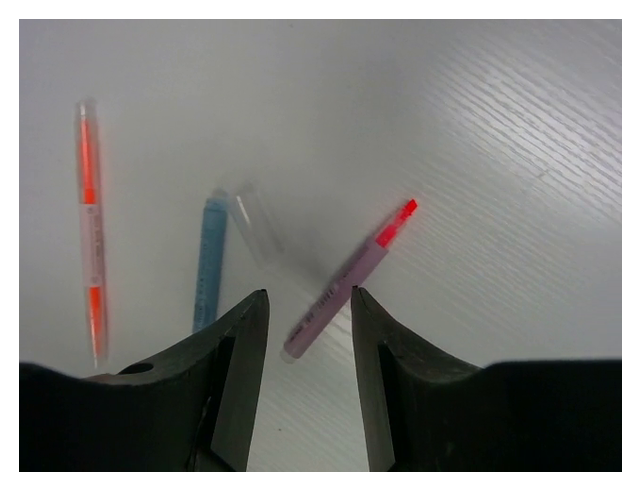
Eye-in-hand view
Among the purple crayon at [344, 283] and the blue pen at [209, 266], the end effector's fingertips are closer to the purple crayon.
